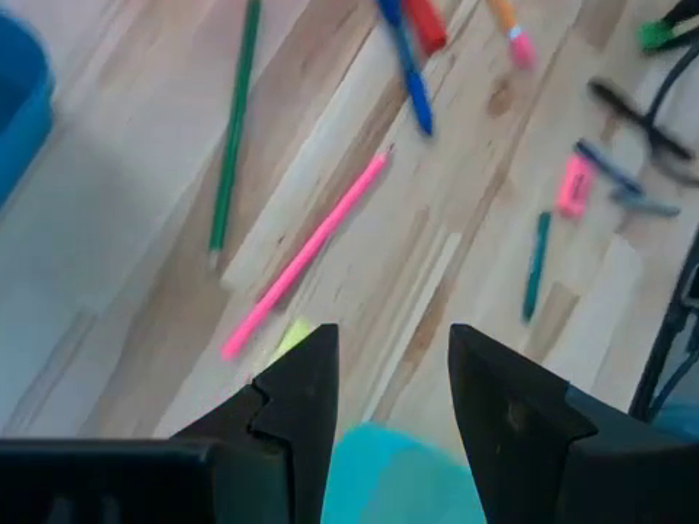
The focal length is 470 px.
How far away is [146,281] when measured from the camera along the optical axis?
10.54 inches

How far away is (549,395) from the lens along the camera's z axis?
0.071m

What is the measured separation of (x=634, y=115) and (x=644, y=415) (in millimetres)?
270

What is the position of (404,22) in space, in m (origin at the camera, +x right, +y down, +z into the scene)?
(0.038, -0.167, 0.328)

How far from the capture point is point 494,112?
35.9 cm

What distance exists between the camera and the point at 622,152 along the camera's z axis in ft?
1.345

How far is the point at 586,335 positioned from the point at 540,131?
0.571 feet

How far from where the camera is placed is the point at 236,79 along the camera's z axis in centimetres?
28.7

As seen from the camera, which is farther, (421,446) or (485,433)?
(421,446)

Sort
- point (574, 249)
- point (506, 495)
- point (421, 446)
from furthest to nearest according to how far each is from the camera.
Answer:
point (574, 249) > point (421, 446) > point (506, 495)

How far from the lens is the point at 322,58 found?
30.8 centimetres

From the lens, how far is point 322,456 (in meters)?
0.082

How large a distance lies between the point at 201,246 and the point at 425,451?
0.209m

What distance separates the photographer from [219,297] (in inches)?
11.11

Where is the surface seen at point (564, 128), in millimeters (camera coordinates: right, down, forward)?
(177, -110, 385)

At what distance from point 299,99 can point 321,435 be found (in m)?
0.261

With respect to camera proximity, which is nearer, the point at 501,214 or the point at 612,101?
the point at 501,214
